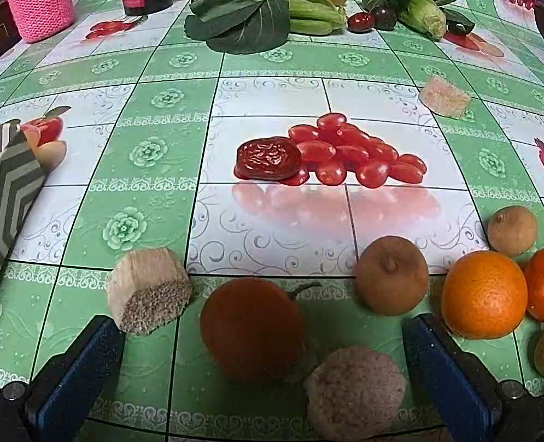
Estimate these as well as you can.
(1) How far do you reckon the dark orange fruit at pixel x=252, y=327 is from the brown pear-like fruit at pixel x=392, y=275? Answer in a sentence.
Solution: I'd say 47 mm.
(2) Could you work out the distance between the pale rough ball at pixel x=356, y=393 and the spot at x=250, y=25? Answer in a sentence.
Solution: They're about 251 mm apart.
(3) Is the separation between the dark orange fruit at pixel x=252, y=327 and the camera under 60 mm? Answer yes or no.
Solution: No
